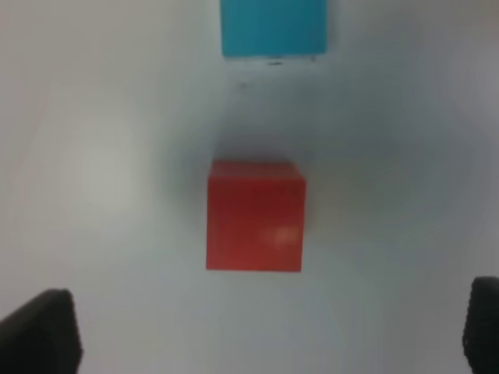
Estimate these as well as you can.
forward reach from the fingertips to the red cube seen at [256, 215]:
0.079m
